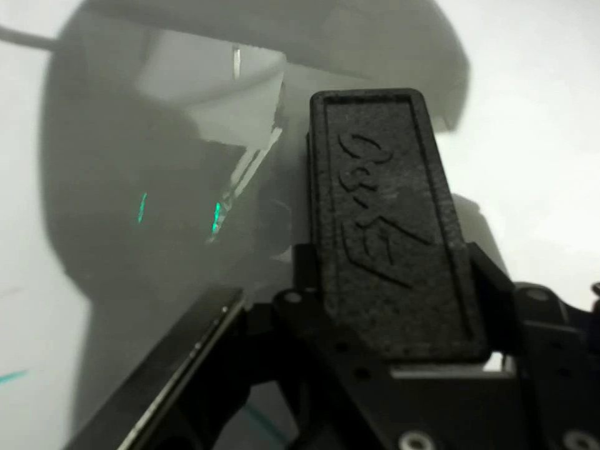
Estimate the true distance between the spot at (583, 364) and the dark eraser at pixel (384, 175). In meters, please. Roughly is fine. Approx. 0.09 meters.
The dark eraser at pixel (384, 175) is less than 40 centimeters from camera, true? Yes.
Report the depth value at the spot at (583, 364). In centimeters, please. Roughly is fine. Approx. 9 centimeters.
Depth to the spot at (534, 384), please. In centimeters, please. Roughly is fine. Approx. 8 centimeters.
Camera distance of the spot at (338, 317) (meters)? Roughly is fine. Approx. 0.13 meters.
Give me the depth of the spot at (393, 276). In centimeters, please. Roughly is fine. Approx. 14 centimeters.
